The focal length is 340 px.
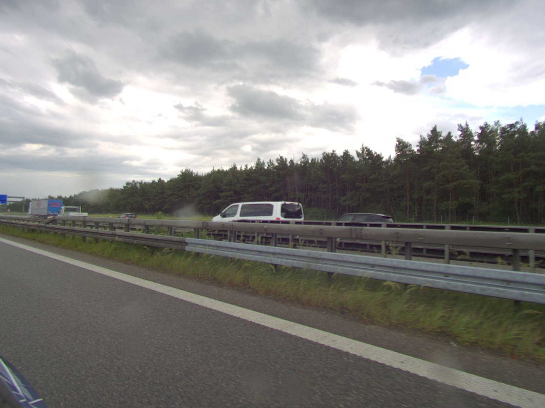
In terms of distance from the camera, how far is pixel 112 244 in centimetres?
1114

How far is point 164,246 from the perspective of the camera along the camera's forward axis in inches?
346

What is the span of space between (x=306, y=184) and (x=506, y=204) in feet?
105

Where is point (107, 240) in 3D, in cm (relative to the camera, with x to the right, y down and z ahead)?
(-540, 116, 1122)

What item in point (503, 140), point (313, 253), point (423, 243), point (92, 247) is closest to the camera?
point (423, 243)

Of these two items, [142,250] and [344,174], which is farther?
[344,174]

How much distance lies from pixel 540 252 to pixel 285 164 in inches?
2403

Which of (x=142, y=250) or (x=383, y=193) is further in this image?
(x=383, y=193)

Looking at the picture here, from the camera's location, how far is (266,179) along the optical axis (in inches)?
2865

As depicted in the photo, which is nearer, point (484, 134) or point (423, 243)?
point (423, 243)

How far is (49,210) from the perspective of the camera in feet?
211

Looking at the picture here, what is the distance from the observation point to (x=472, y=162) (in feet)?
158

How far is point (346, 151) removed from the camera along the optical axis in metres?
60.1

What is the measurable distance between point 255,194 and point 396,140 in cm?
2883

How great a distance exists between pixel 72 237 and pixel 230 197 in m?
62.6

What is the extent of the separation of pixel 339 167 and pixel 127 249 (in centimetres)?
4933

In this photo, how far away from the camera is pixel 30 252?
12.4 m

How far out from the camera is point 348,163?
5233 cm

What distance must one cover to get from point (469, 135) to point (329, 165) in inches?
851

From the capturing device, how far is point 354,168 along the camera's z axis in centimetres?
5231

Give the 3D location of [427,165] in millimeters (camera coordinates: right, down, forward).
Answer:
(21835, -5269, 47356)

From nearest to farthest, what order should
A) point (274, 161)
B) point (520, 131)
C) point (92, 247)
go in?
point (92, 247), point (520, 131), point (274, 161)

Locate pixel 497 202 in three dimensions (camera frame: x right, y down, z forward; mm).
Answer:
(30568, -271, 45700)
